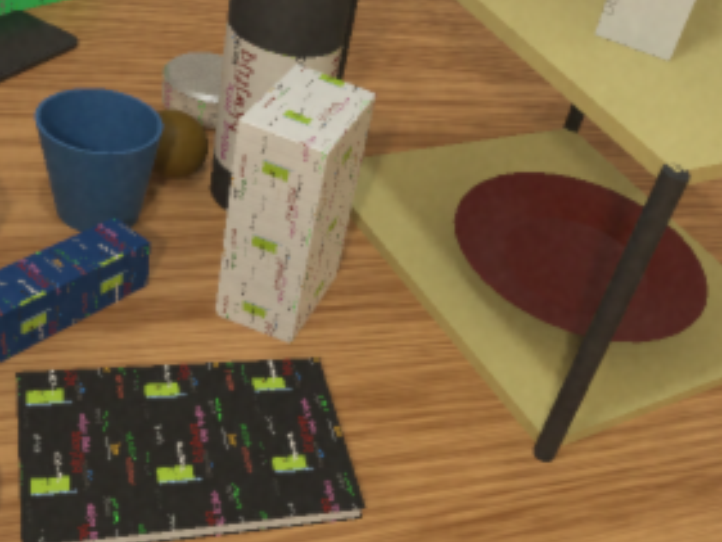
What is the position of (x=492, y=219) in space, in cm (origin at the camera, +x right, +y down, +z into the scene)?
(11.7, -4.5, 87.9)

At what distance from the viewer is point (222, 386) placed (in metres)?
0.68

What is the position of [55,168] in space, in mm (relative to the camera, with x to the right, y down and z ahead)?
(-220, -73, 758)

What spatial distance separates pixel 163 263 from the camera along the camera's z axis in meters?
0.79

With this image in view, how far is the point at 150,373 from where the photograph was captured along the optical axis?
0.68 m

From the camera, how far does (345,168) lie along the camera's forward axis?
0.70 metres

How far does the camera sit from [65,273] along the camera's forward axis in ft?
2.27

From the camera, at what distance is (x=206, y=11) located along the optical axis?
111.6cm

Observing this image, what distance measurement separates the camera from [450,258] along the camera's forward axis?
0.84 metres

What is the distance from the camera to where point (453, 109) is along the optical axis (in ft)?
3.49

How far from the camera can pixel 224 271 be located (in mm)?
723
